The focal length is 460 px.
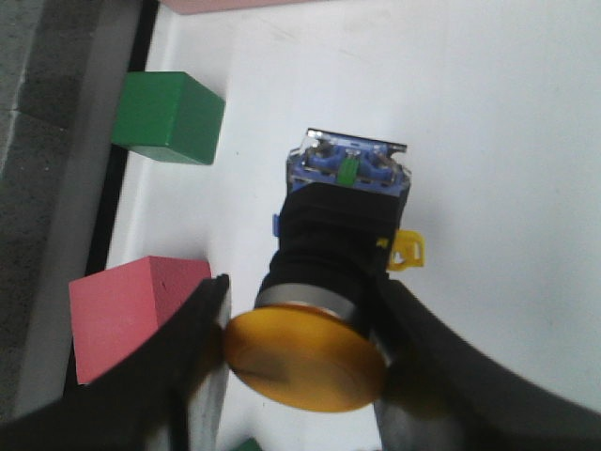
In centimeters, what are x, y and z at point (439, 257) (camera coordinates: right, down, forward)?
(7.6, 2.9, 25.6)

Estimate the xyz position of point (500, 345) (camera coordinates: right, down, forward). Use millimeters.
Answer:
(102, 72, 237)

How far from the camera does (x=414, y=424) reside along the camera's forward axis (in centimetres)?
8.4

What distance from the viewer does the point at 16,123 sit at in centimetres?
27.2

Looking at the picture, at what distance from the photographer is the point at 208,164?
326mm

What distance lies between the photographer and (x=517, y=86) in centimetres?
25.3

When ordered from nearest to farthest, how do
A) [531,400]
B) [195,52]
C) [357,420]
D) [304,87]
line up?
[531,400] → [357,420] → [304,87] → [195,52]

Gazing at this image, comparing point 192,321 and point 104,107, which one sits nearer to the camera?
point 192,321

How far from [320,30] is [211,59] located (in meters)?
0.087

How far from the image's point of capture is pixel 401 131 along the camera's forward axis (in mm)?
276

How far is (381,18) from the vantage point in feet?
0.965

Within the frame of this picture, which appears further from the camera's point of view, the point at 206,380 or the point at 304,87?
the point at 304,87

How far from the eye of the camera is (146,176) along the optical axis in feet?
1.144

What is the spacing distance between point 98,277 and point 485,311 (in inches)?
8.54

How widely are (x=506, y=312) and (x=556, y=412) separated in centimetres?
19.3

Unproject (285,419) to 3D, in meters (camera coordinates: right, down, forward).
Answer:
(-0.010, 0.127, 0.274)

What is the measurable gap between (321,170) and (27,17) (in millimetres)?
255

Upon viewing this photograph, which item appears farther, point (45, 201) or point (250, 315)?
point (45, 201)

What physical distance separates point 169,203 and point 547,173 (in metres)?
0.243

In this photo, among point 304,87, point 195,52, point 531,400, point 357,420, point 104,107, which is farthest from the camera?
point 195,52

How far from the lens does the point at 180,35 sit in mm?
361

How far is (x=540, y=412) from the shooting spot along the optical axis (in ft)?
0.201
